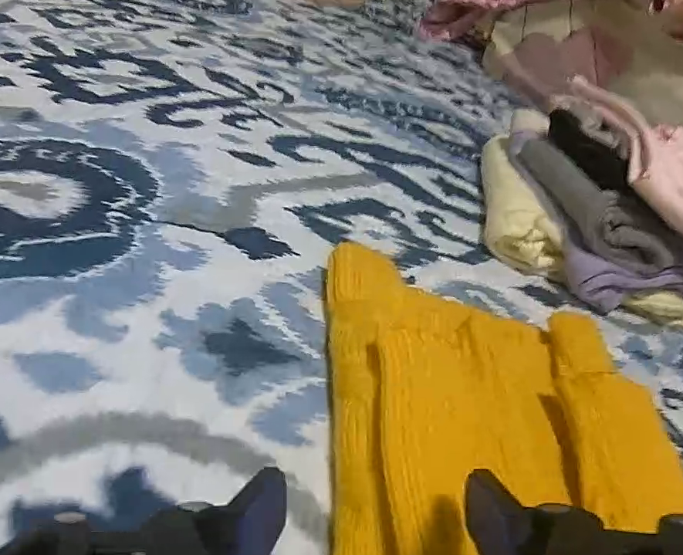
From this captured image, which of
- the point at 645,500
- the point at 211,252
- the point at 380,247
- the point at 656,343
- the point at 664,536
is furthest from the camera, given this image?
the point at 656,343

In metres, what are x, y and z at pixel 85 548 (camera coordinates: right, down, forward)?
(-0.042, 0.042, 0.079)

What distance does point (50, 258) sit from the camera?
0.238m

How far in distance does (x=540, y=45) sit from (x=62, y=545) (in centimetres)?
95.6

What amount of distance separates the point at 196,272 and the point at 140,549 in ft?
0.632

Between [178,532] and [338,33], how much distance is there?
0.805 meters

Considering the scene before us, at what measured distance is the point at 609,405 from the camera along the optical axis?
24.9 cm

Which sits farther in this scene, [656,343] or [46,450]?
[656,343]

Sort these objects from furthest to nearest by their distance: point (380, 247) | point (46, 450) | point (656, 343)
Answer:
point (656, 343) → point (380, 247) → point (46, 450)

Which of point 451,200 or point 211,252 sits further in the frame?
point 451,200

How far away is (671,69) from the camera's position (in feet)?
2.285

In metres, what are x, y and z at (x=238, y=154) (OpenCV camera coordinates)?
(-0.068, -0.082, 0.373)

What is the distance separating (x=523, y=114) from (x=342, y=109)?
0.536 feet

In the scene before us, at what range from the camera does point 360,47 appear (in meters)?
0.763

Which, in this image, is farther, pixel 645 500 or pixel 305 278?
pixel 305 278

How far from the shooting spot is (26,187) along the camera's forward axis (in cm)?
27.1

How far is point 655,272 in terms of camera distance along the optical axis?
380 millimetres

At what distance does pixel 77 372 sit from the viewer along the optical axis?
197mm

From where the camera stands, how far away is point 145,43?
508 mm

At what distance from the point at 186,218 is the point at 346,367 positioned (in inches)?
4.92

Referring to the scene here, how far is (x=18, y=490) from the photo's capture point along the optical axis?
0.500ft

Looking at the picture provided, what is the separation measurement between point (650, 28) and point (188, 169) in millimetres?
713

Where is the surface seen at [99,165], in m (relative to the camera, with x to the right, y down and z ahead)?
(-0.139, -0.067, 0.309)
